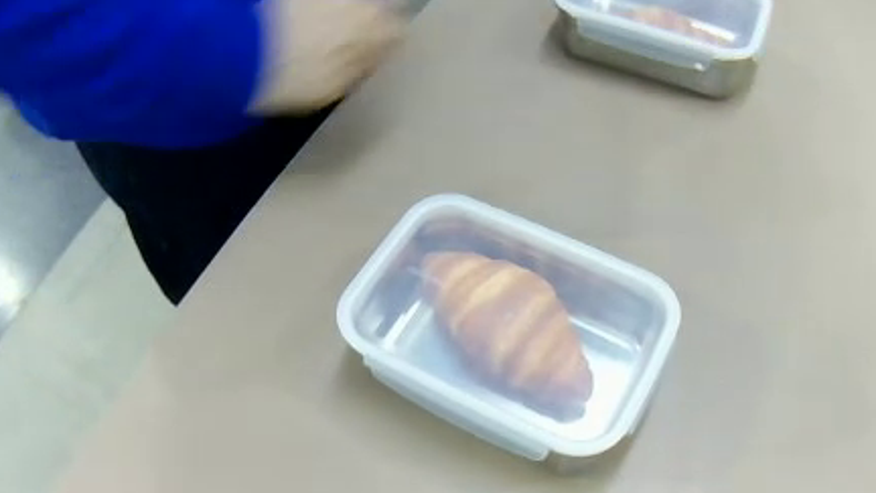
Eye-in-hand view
the croissant at pixel column 509, row 321 length (cm) = 13
the croissant at pixel column 509, row 321 measured width (cm) = 8
the croissant at pixel column 509, row 321 z-depth (cm) = 46
